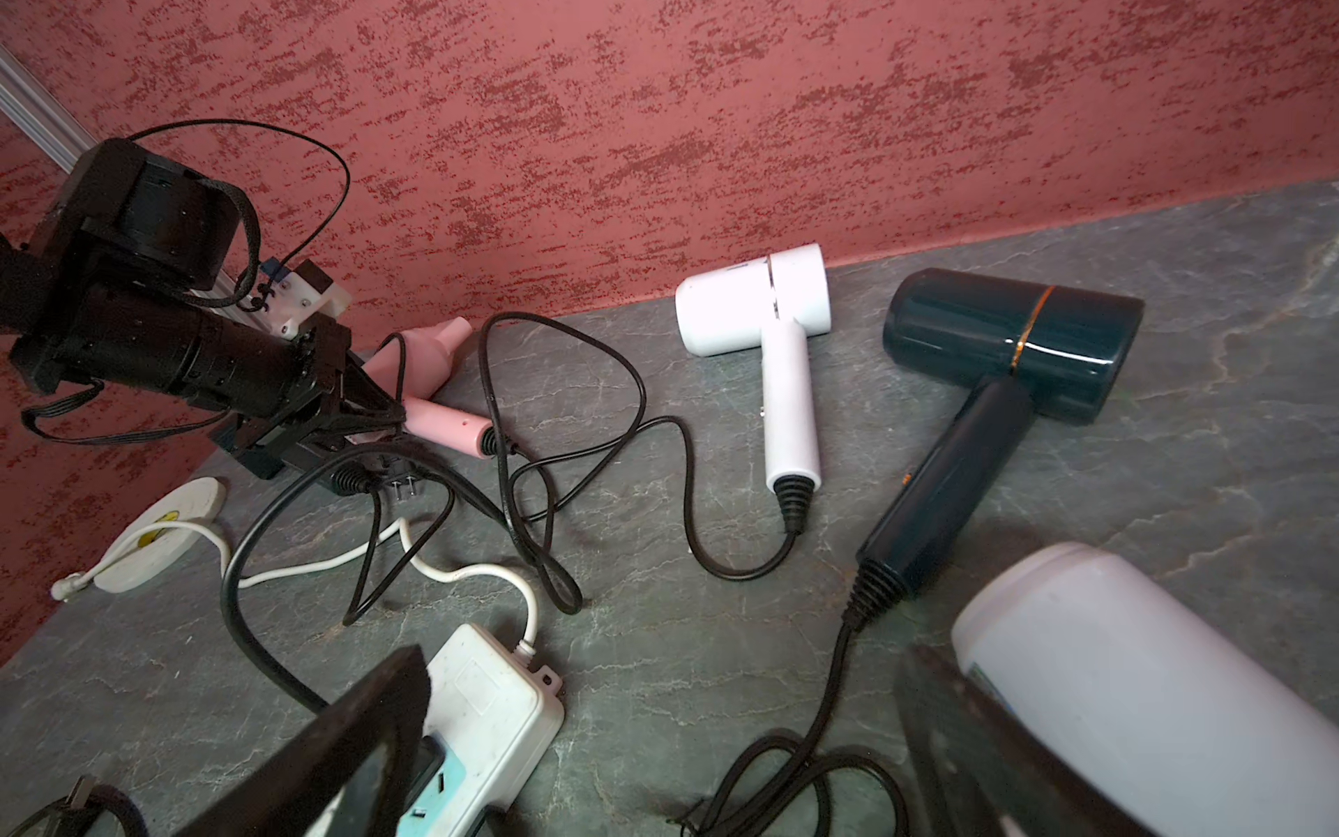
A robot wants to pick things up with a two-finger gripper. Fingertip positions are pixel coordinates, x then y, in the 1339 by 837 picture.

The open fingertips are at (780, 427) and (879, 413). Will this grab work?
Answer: No

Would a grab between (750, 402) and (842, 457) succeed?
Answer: Yes

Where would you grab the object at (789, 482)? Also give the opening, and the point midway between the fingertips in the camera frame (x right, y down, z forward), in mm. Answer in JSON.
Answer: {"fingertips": [[757, 386], [822, 377]], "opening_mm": 47, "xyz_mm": [97, -20, 356]}

